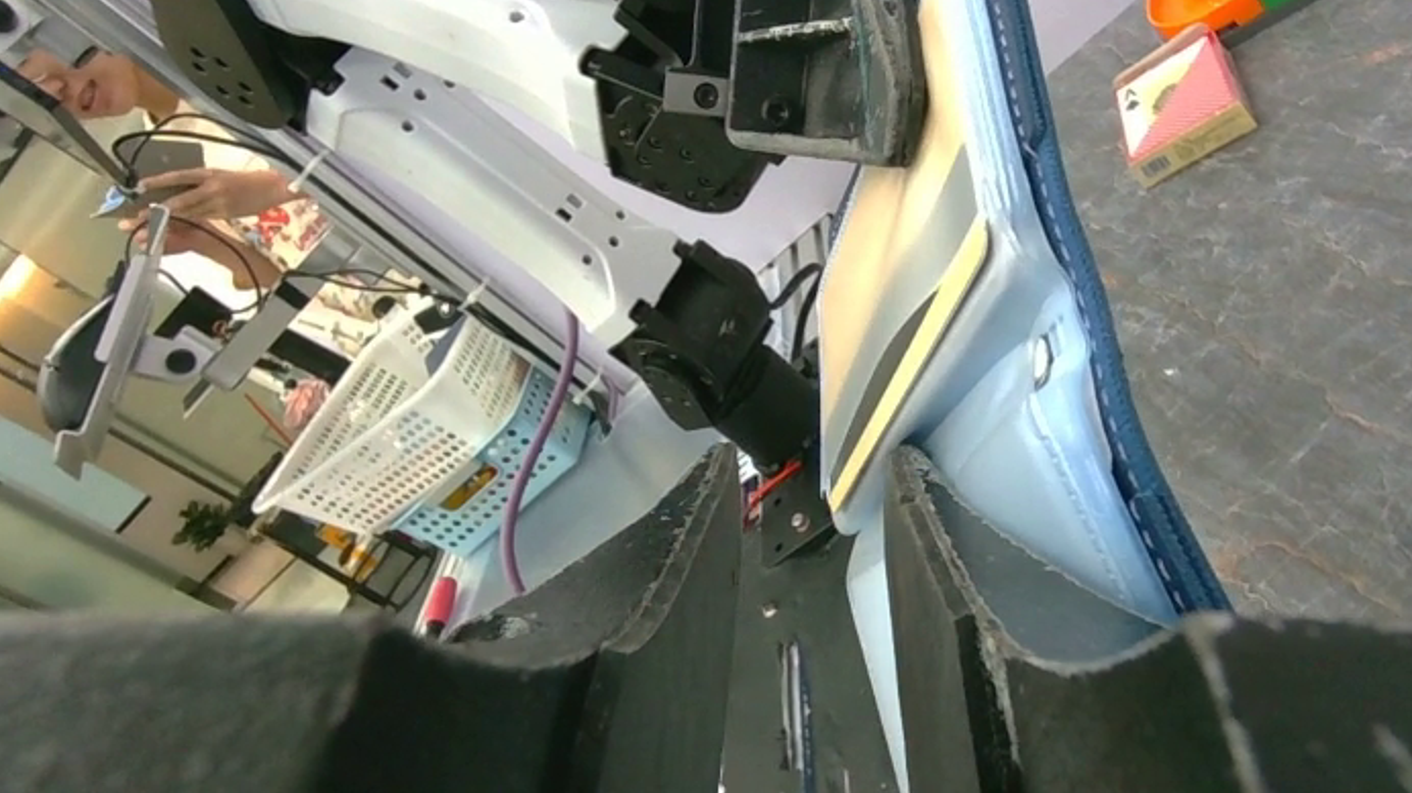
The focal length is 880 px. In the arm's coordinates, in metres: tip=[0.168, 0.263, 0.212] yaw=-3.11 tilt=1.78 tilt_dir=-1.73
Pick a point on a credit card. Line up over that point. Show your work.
Credit card: pixel (913, 363)
Going straight down, the gripper lands: below the picture
Offset right in the picture: about 0.023 m
Offset up in the picture: about 0.006 m
Picture right, in the arm's axes = (cos(yaw), sin(yaw)) = (cos(-3.11), sin(-3.11)) = (-1.000, -0.032)
Picture up, in the arm's axes = (-sin(yaw), cos(yaw)) = (0.032, -1.000)
Move = offset right * picture right + offset up * picture up = 0.023 * (-1.000, -0.032) + 0.006 * (0.032, -1.000) = (-0.023, -0.007) m
Goal = tip + move = (0.168, 0.263) + (-0.023, -0.007) = (0.145, 0.256) m
Distance to move = sqrt((-0.023)^2 + (-0.007)^2) = 0.024 m
Already lined up (within 0.02 m)? 0.024 >= 0.02, so no
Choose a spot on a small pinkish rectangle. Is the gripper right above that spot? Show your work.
Small pinkish rectangle: pixel (1182, 102)
Going straight down, the gripper lands: below the picture
Offset right in the picture: about 0.116 m
Offset up in the picture: about 0.373 m
Picture right, in the arm's axes = (cos(yaw), sin(yaw)) = (cos(-3.11), sin(-3.11)) = (-1.000, -0.032)
Picture up, in the arm's axes = (-sin(yaw), cos(yaw)) = (0.032, -1.000)
Move = offset right * picture right + offset up * picture up = 0.116 * (-1.000, -0.032) + 0.373 * (0.032, -1.000) = (-0.104, -0.377) m
Goal = tip + move = (0.168, 0.263) + (-0.104, -0.377) = (0.064, -0.114) m
Distance to move = sqrt((-0.104)^2 + (-0.377)^2) = 0.391 m
Lined up (within 0.02 m)? 0.391 >= 0.02, so no
